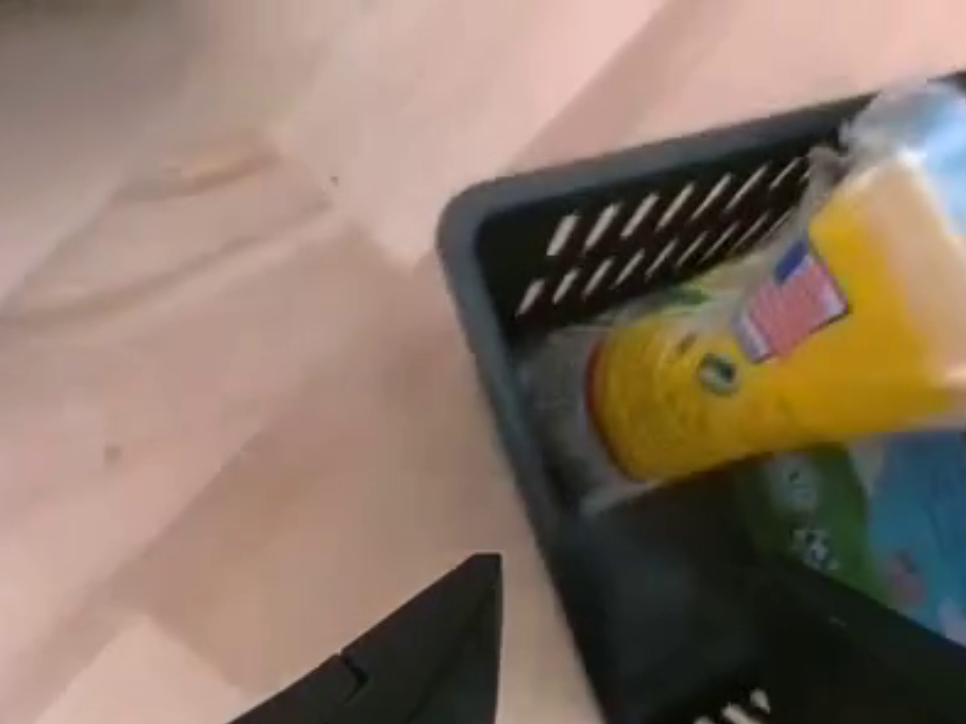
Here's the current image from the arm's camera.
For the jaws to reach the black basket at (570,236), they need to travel 1.0 cm to the left, 4.3 cm up and 3.0 cm forward.
